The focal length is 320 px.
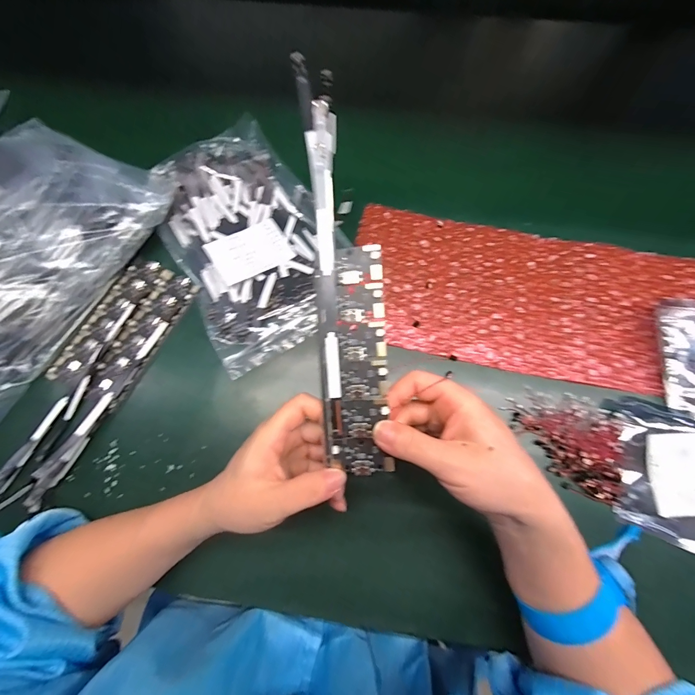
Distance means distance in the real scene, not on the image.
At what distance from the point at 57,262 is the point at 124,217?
0.07 m

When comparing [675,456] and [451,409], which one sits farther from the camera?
[675,456]

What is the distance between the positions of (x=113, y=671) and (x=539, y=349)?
1.188ft

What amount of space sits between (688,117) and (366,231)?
2.702ft

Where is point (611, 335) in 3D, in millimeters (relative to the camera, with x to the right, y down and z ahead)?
(228, -10, 280)

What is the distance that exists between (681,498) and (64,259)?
1.748 ft

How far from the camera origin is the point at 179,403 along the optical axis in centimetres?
27.8

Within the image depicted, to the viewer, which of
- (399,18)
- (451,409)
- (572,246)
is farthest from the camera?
(399,18)

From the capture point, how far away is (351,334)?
0.630ft

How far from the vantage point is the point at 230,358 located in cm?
28.1

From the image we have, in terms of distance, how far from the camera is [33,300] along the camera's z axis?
10.91 inches

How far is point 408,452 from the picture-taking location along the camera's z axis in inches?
6.78

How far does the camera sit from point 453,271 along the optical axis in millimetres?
304

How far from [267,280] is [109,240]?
0.14m

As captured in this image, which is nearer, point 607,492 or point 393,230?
point 607,492

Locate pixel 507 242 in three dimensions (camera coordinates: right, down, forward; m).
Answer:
(0.153, -0.101, 0.311)

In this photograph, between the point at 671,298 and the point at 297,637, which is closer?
the point at 297,637

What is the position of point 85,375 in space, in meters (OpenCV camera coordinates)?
(-0.230, 0.025, 0.285)

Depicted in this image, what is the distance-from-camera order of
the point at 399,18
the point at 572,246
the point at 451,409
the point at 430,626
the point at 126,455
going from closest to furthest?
1. the point at 451,409
2. the point at 430,626
3. the point at 126,455
4. the point at 572,246
5. the point at 399,18

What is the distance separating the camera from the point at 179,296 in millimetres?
306

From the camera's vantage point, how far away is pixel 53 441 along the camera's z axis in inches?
10.70

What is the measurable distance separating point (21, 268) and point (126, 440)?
0.562 ft

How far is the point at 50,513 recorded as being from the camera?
219mm
